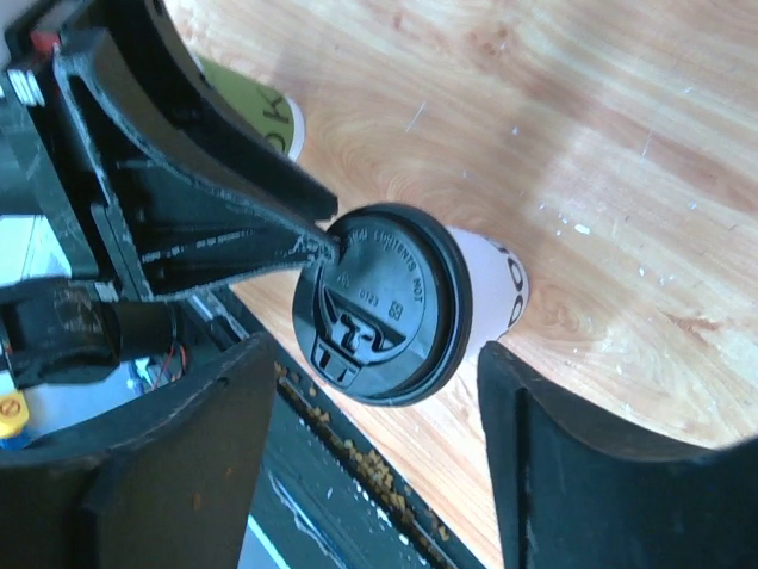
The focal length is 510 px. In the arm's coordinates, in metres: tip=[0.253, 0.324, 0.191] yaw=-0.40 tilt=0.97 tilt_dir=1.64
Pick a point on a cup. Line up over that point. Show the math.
Cup: at (402, 309)
Where the gripper would land: (558, 299)
Error right in the image ≈ -0.029 m
Error up in the image ≈ 0.004 m
Image right, in the arm's axes = (cos(yaw), sin(yaw)) = (cos(-0.40), sin(-0.40)) = (0.921, -0.389)
Image up, in the arm's axes = (-sin(yaw), cos(yaw)) = (0.389, 0.921)
Move = error right × image right + error up × image up = -0.029 × (0.921, -0.389) + 0.004 × (0.389, 0.921) = (-0.025, 0.015) m
Target = tip + move = (0.253, 0.324) + (-0.025, 0.015) = (0.228, 0.339) m
Length of the move = √((-0.025)² + 0.015²) = 0.029 m
Lined up before moving (within 0.02 m)? 0.029 ≥ 0.02, so no
